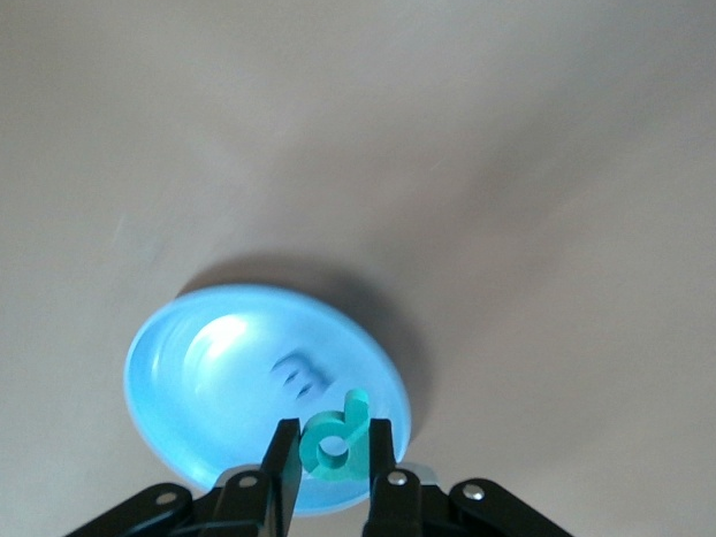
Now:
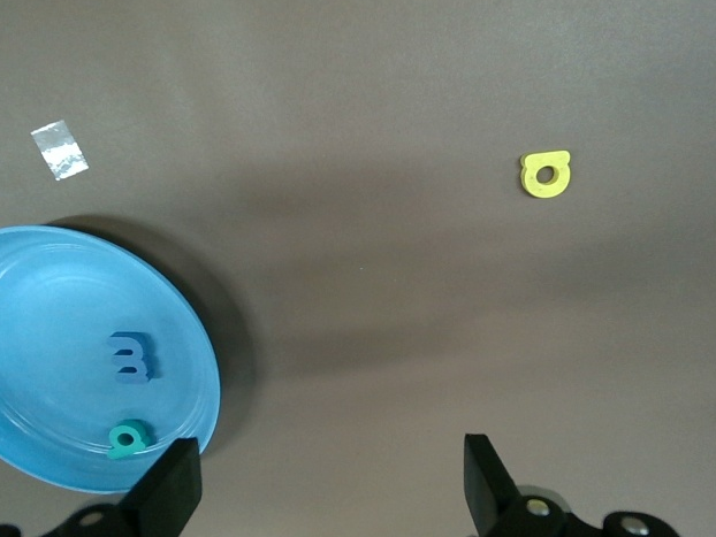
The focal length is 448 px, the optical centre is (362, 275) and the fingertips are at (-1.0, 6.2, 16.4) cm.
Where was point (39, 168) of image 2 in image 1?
[137, 267]
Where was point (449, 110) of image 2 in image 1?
out of view
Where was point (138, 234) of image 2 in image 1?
[239, 266]
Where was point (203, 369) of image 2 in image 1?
[364, 353]
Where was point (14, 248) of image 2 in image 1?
[163, 340]
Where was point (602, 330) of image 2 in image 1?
out of view
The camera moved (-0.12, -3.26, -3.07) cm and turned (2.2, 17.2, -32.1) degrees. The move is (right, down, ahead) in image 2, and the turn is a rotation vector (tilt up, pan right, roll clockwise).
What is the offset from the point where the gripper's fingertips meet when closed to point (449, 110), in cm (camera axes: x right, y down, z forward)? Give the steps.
Same point in image 1: out of view, so can't triangulate
Depth ≈ 24.1 cm
Right of the camera = (x - centre x) * depth / focal length = (449 - 362) * 24.1 / 448 = 4.7 cm
Down from the camera = (y - centre y) * depth / focal length = (110 - 275) * 24.1 / 448 = -8.9 cm
Offset = (right, down, depth) - fingertips = (4.7, -8.9, 24.1) - (-1.0, 6.2, 16.4) = (5.7, -15.1, 7.7) cm
If I closed now, would that point be between the fingertips? no
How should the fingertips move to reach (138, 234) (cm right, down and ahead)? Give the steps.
Same point in image 1: (239, 266)
Lens distortion: small
Without the rotation = (239, 266) rotated by (-2.2, -17.2, 32.1) degrees = (108, 170)
Disparity in y = 170 - 234 = -64 px
Pixels from centre = 170 - 275 = -105 px
Depth = (focal length * move down - pixels from centre * move ahead) / disparity = (448 * (-3.26) - (-105) * (-3.07)) / (-64) = (-1460.48 - 322.35) / (-64) = -1782.83 / (-64) = 27.9 cm
Right of the camera = (x - centre x) * depth / focal length = (138 - 362) * 27.9 / 448 = -13.9 cm
Down from the camera = (y - centre y) * depth / focal length = (234 - 275) * 27.9 / 448 = -2.6 cm
Offset = (right, down, depth) - fingertips = (-13.9, -2.6, 27.9) - (-1.0, 6.2, 16.4) = (-12.9, -8.8, 11.5) cm
If I closed now, would that point be between the fingertips? no
